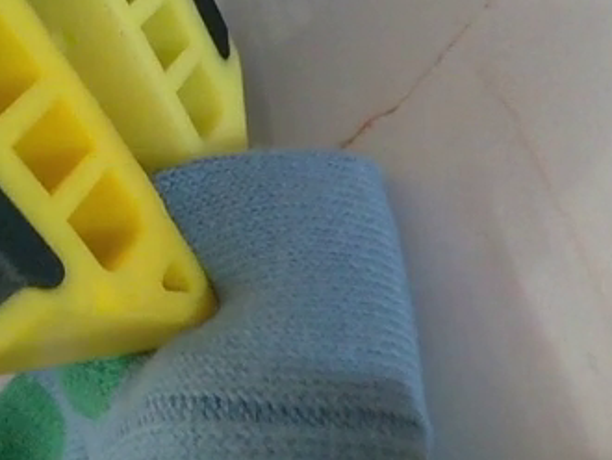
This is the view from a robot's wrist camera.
Distance to the spot at pixel (358, 245) exceeds distance to the spot at pixel (51, 297) by how much? (Unit: cm)
~2.6 centimeters
How far away from the viewer does the spot at pixel (169, 364) sit? (Unit: cm)
~10.0 centimeters
In the actual world, the spot at pixel (358, 245) is how far from the spot at pixel (169, 364)? (Unit: cm)
~3.2 centimeters
What's the length of the vector from the spot at pixel (51, 297) to the spot at pixel (108, 102)? (Unit: cm)
~3.9 centimeters
What is the depth value of the spot at pixel (108, 102)? (Unit: cm)
~11.1 centimeters
Please tell me the depth of the spot at pixel (125, 95) as seen from the camera. (Unit: cm)
~10.9 centimeters
